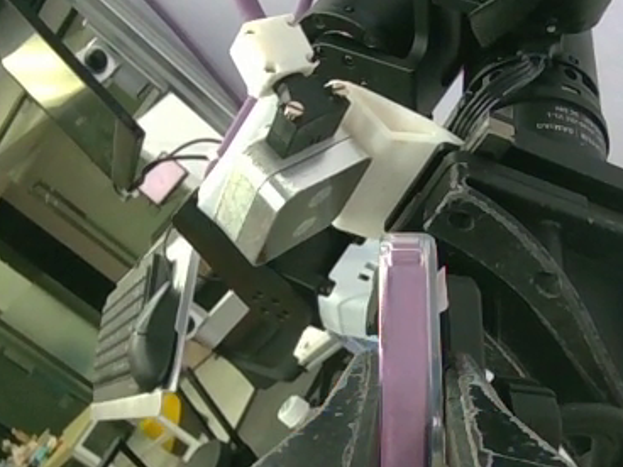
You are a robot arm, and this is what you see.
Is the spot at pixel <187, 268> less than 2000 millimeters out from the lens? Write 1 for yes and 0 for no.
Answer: 1
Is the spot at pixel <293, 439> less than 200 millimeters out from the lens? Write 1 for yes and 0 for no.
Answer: 1
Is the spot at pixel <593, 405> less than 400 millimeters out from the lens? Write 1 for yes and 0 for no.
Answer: 1
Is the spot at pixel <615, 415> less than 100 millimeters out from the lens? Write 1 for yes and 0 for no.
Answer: 0
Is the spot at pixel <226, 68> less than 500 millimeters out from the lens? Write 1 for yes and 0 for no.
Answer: 0
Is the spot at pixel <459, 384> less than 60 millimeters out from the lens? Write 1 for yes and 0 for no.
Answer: 0
